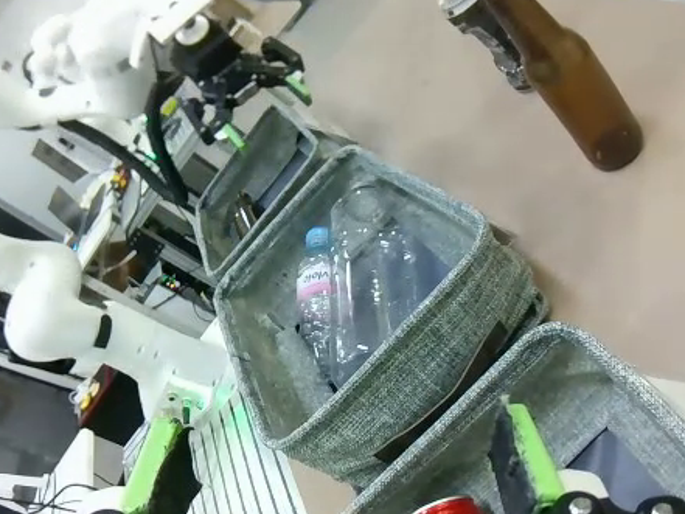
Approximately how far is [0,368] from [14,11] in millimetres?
2677

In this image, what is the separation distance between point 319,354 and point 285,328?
0.07 metres

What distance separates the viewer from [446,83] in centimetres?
67.8

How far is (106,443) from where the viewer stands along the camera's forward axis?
126.4 centimetres

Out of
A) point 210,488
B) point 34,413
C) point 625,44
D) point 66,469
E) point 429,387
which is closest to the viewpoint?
point 429,387

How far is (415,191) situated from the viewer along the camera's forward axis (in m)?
0.48

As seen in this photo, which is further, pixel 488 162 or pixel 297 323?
pixel 297 323

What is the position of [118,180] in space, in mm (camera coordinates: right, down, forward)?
(-1136, -394, 2705)

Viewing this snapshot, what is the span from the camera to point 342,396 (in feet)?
1.17

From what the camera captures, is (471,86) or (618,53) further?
(471,86)

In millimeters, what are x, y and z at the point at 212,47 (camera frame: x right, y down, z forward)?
(-150, -244, 613)

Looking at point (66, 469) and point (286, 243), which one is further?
point (66, 469)

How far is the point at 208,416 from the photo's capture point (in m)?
0.97

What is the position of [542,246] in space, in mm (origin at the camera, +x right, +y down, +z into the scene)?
(163, -10, 440)

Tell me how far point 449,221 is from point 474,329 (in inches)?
5.61

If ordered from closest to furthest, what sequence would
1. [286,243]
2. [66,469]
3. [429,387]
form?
[429,387] < [286,243] < [66,469]

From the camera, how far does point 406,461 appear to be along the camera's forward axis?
31.9cm

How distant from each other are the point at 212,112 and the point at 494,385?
48.5 centimetres

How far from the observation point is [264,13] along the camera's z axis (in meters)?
2.46

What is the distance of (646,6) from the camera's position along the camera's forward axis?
0.47m

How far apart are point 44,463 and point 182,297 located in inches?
73.80

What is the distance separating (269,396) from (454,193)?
0.888 ft

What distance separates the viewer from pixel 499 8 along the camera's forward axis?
1.101 feet
